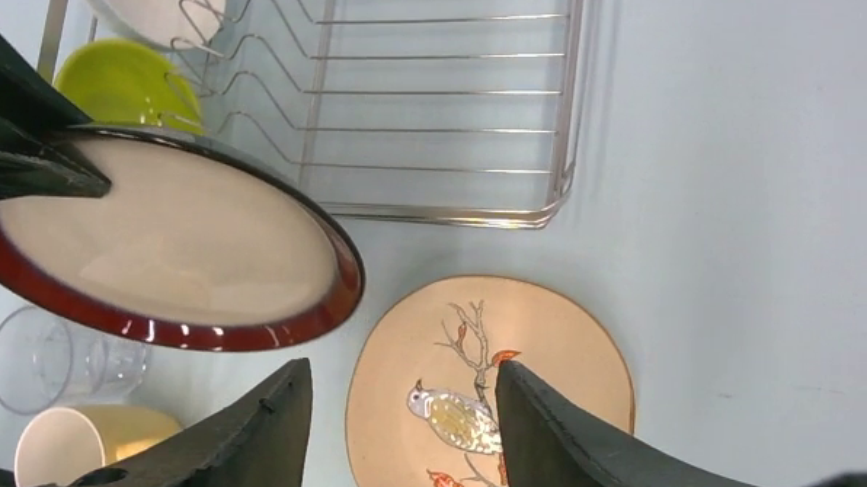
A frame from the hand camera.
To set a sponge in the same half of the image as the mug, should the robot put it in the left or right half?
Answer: left
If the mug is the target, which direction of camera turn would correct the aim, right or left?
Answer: left
